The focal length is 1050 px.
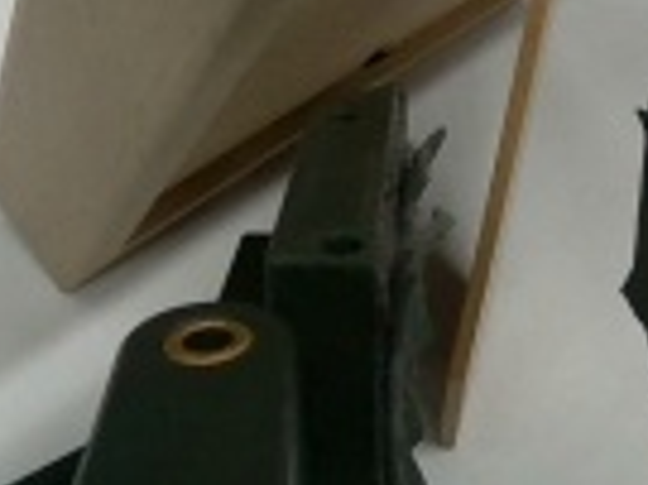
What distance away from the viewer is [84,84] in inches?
5.02

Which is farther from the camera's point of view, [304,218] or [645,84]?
[645,84]

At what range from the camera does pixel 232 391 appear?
0.070 meters

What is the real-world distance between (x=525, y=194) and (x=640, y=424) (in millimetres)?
49

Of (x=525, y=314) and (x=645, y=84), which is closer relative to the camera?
(x=525, y=314)

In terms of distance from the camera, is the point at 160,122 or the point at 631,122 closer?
the point at 160,122

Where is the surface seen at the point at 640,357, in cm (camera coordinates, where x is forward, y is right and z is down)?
(18.0, 5.6, 2.0)

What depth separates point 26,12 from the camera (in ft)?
0.425

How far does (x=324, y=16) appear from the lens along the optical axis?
0.390 ft

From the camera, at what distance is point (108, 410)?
0.228ft

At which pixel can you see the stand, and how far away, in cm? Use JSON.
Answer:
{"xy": [506, 146], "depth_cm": 14.4}

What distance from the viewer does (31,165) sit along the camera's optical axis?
6.32 inches

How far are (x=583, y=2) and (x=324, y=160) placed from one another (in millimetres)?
158

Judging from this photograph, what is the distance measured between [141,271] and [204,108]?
0.087 metres

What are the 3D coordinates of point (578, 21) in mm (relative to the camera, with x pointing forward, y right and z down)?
(227, 57, -50)

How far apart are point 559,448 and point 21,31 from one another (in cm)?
10.3

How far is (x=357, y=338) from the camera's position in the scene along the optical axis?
0.257 ft

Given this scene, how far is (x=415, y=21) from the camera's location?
19.3 centimetres
